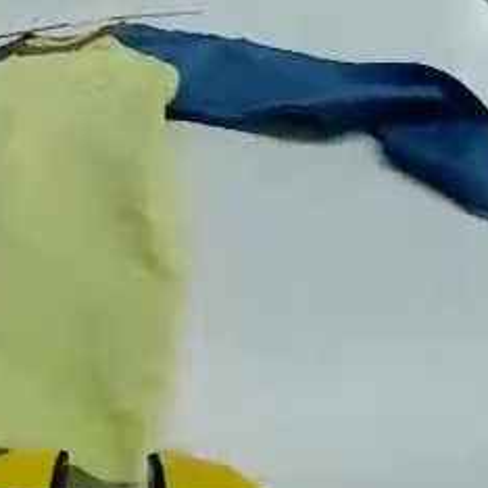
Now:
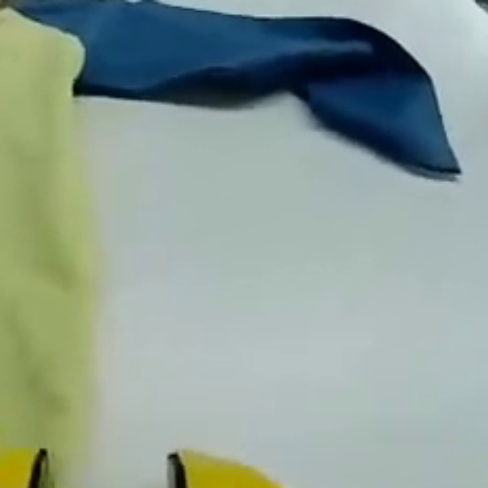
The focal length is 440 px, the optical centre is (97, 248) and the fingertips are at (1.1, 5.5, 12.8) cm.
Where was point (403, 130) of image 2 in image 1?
[468, 172]
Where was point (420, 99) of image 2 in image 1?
[486, 143]
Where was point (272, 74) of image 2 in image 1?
[348, 113]
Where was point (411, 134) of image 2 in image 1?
[475, 177]
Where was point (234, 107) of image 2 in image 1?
[312, 141]
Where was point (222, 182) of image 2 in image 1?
[303, 211]
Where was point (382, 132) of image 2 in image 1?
[448, 174]
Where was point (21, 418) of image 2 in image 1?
[105, 394]
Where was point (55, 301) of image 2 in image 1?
[144, 299]
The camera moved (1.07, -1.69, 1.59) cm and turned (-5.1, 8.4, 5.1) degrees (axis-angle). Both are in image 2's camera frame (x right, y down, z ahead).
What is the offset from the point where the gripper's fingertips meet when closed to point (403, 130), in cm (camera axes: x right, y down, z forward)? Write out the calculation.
In image 1: (468, 172)
Lens distortion: too large to triangulate
Depth ≈ 18.9 cm
Right of the camera ≈ 16.5 cm
Down from the camera ≈ -6.4 cm
Offset = (right, down, depth) - fingertips = (16.5, -6.4, 18.9) - (1.1, 5.5, 12.8) = (15.4, -11.9, 6.1) cm
Between the fingers? no
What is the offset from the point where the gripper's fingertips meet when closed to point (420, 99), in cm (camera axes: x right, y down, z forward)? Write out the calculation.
In image 1: (486, 143)
Lens distortion: too large to triangulate
Depth ≈ 20.2 cm
Right of the camera ≈ 19.5 cm
Down from the camera ≈ -9.0 cm
Offset = (right, down, depth) - fingertips = (19.5, -9.0, 20.2) - (1.1, 5.5, 12.8) = (18.4, -14.5, 7.4) cm
Between the fingers? no
